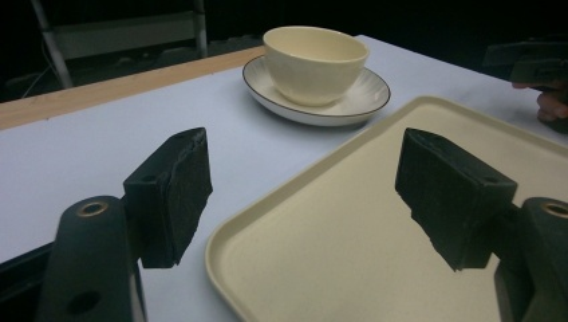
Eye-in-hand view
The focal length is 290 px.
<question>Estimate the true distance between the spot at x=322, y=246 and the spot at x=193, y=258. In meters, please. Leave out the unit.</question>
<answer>0.087</answer>
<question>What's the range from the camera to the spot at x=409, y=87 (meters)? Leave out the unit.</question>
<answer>0.446</answer>
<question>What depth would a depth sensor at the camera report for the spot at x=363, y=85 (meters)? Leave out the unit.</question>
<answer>0.390</answer>
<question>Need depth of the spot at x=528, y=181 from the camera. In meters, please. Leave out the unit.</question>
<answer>0.284</answer>
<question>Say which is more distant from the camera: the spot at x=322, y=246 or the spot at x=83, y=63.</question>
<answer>spot at x=83, y=63</answer>
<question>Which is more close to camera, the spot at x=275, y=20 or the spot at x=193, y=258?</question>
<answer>spot at x=193, y=258</answer>
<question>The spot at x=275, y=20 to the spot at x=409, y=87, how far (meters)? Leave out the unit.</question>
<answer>2.506</answer>
